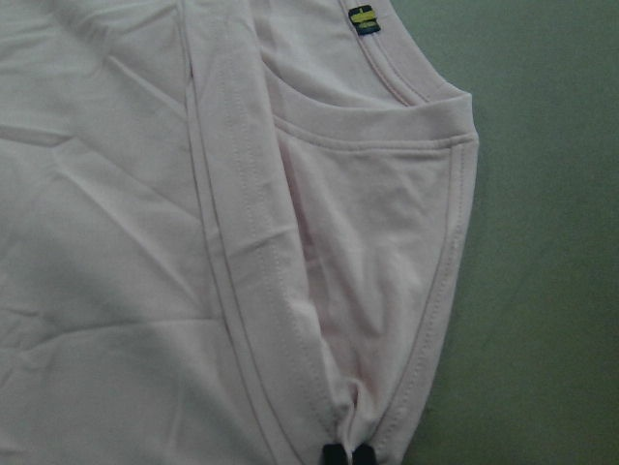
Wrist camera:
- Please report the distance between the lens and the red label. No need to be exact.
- I don't see a red label.
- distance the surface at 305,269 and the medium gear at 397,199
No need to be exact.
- No medium gear in view, so I can't say.
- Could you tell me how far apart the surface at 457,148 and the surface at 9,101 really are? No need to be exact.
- 207 mm
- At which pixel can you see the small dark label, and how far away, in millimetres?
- 363,18, 221 mm
